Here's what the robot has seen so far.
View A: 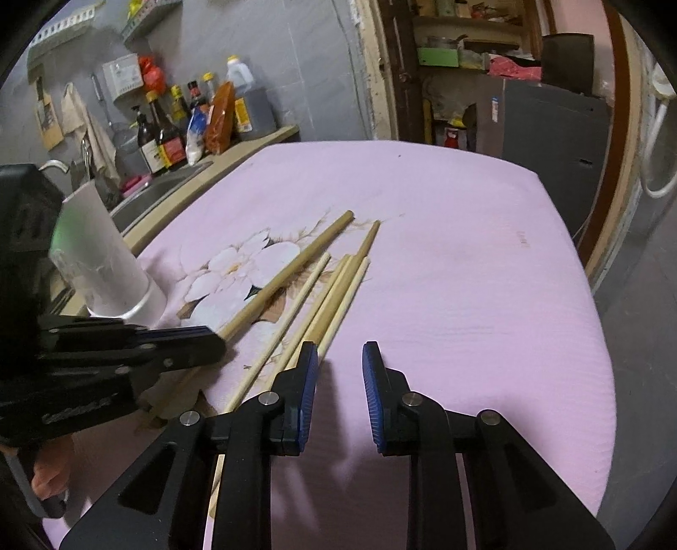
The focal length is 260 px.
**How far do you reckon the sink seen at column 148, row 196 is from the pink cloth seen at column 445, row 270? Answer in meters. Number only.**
0.82

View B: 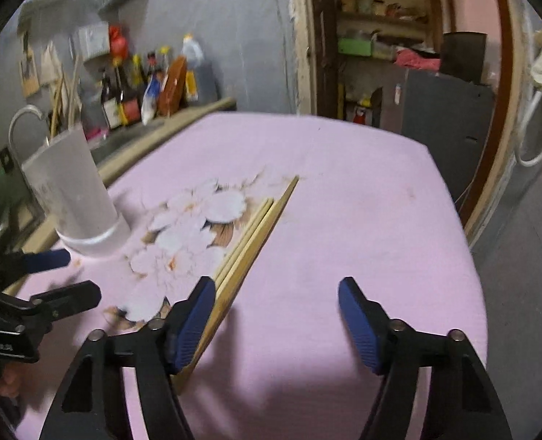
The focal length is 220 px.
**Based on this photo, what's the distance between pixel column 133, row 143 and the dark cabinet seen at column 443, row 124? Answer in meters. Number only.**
1.15

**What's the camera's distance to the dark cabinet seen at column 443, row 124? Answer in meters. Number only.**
0.70

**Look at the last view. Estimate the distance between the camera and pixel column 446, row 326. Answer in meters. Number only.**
0.10

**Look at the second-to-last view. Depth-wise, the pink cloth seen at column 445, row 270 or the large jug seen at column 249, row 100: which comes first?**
pink cloth

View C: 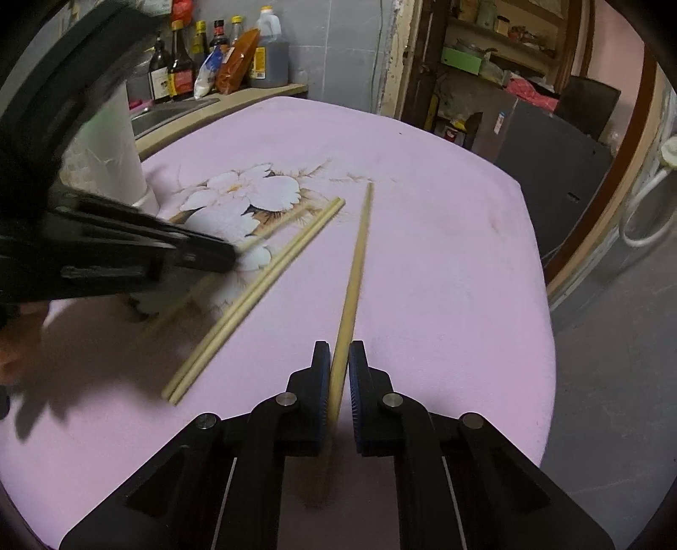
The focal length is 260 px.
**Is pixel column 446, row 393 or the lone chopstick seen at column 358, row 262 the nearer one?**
pixel column 446, row 393

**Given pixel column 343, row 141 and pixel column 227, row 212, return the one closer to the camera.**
pixel column 227, row 212

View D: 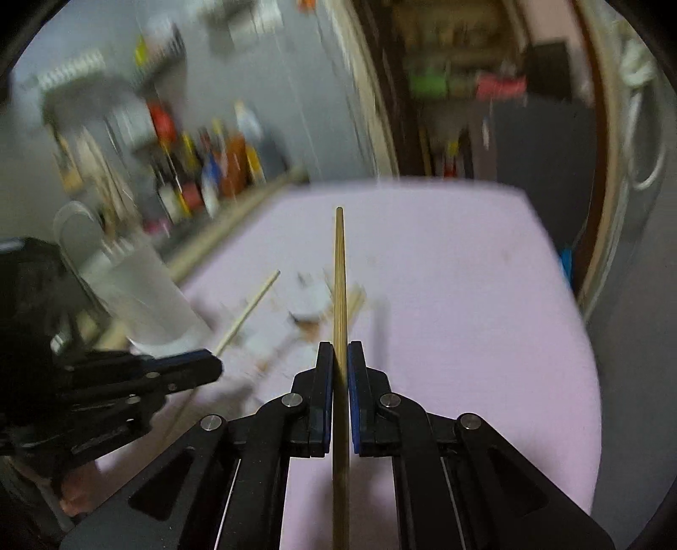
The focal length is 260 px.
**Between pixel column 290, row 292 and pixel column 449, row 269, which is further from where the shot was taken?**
pixel column 290, row 292

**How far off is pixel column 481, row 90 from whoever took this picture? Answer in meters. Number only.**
1.03

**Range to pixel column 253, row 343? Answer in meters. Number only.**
0.22

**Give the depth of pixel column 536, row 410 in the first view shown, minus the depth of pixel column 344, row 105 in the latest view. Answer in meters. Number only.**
-0.47

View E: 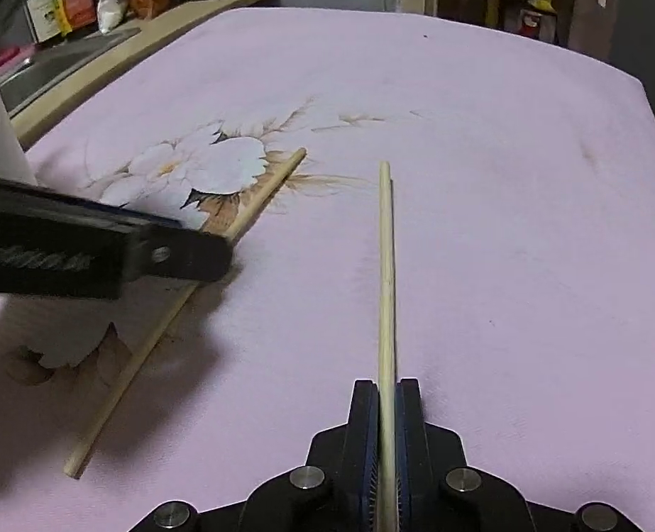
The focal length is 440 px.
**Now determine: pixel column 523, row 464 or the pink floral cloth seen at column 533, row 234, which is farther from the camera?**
pink floral cloth seen at column 533, row 234

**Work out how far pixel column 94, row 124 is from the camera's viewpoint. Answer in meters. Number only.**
0.31

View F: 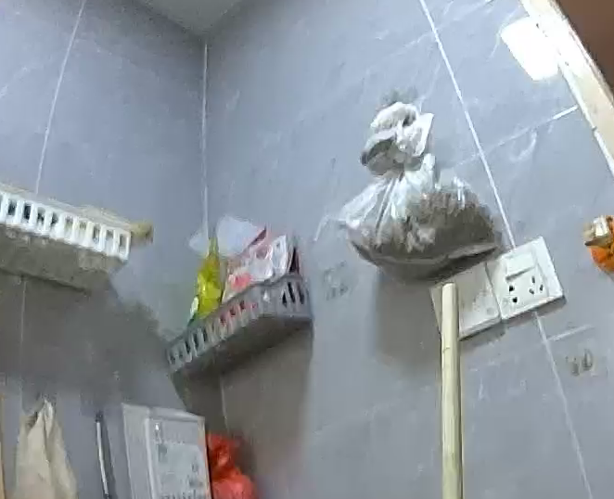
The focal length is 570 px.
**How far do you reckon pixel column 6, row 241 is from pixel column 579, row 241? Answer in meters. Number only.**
0.77

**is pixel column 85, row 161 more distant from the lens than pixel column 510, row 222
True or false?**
True

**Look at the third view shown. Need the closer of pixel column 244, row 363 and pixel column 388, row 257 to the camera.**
pixel column 244, row 363

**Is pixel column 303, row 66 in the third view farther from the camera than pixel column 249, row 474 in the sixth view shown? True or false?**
False

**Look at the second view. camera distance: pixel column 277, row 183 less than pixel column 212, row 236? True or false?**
False

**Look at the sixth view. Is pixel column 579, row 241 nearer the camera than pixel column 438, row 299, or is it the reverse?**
pixel column 579, row 241

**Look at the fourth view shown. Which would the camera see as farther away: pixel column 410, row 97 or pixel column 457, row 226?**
pixel column 410, row 97

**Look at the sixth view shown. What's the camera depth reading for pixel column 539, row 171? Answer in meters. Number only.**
0.72

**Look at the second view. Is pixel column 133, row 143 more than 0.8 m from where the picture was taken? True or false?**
False

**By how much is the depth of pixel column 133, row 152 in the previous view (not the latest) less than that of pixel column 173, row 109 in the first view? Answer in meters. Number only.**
0.27

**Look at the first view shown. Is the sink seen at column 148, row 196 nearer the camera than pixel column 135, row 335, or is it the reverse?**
pixel column 135, row 335

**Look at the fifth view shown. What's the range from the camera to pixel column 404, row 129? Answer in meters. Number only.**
0.24

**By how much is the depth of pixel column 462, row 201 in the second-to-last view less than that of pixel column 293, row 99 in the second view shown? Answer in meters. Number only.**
0.41

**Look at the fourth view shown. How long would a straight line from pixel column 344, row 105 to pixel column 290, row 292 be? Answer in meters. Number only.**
0.55

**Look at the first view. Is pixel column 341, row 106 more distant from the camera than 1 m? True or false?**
False

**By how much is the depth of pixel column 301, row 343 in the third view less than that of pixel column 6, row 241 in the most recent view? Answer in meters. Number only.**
0.61

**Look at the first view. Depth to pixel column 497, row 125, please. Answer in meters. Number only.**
0.70

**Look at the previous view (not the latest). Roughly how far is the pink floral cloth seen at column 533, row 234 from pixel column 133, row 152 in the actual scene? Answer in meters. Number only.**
0.24

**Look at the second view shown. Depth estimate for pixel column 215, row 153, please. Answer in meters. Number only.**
0.31

